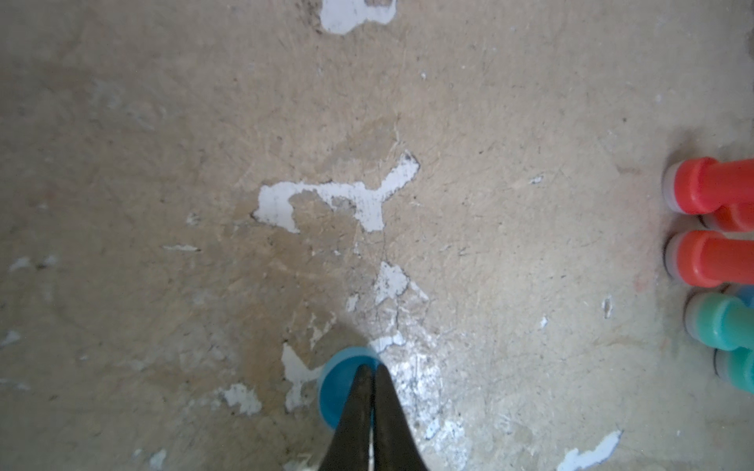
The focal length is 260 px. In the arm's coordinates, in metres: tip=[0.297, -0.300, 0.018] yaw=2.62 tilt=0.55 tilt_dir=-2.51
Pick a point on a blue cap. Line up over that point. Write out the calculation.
Blue cap: at (332, 394)
Spot straight below the gripper: (370, 372)
Offset right in the picture ≈ -0.015 m
Offset up in the picture ≈ 0.000 m
Picture right, in the arm's axes = (cos(yaw), sin(yaw)) = (cos(2.62), sin(2.62)) = (-0.867, 0.498)
Picture up, in the arm's axes = (-sin(yaw), cos(yaw)) = (-0.498, -0.867)
Move = offset right · picture right + offset up · picture up = -0.015 · (-0.867, 0.498) + 0.000 · (-0.498, -0.867) = (0.013, -0.007) m
New position = tip + move = (0.297, -0.300) + (0.013, -0.007) = (0.310, -0.307) m
Distance to move = √(0.013² + (-0.007)²) = 0.015 m
Lined up before moving (within 0.02 m)? 0.015 < 0.02, so yes
